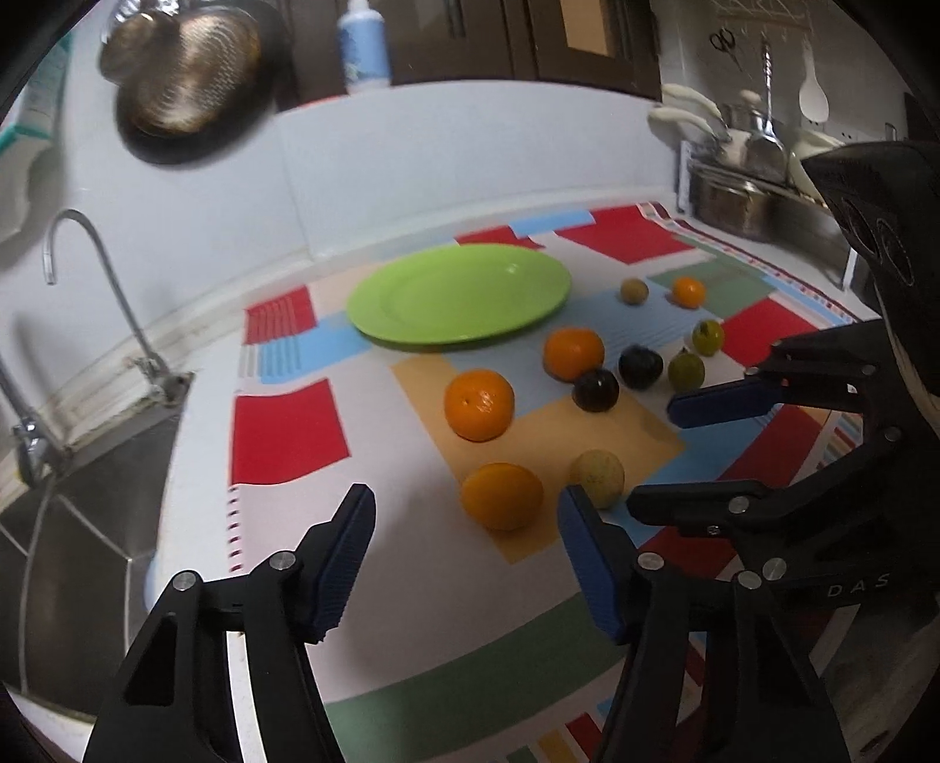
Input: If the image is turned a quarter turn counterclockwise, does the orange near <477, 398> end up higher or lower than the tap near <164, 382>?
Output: higher
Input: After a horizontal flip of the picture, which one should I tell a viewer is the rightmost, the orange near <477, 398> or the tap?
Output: the tap
